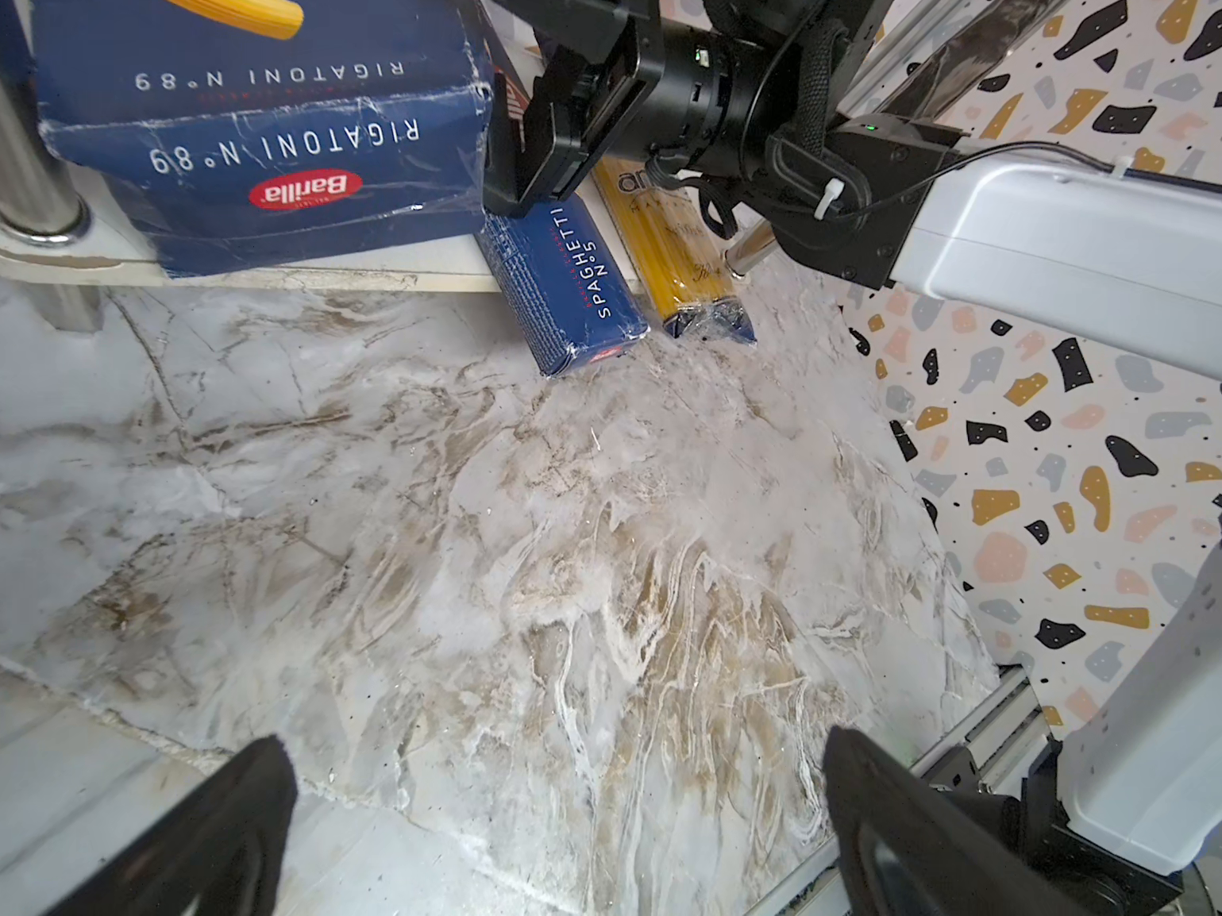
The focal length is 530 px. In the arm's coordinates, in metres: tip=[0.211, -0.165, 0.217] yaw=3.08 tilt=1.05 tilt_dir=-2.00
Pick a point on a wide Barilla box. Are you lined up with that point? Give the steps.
Wide Barilla box: at (271, 100)
Going straight down, the gripper lands at: (328, 757)
Offset right in the picture: about -0.080 m
Offset up in the picture: about 0.173 m
Picture right, in the arm's axes = (cos(yaw), sin(yaw)) = (cos(3.08), sin(3.08)) = (-0.998, 0.062)
Picture up, in the arm's axes = (-sin(yaw), cos(yaw)) = (-0.062, -0.998)
Move = offset right * picture right + offset up * picture up = -0.080 * (-0.998, 0.062) + 0.173 * (-0.062, -0.998) = (0.069, -0.178) m
Target = tip + move = (0.211, -0.165) + (0.069, -0.178) = (0.280, -0.343) m
Distance to move = sqrt(0.069^2 + (-0.178)^2) = 0.191 m
Lined up (within 0.02 m)? 0.191 >= 0.02, so no
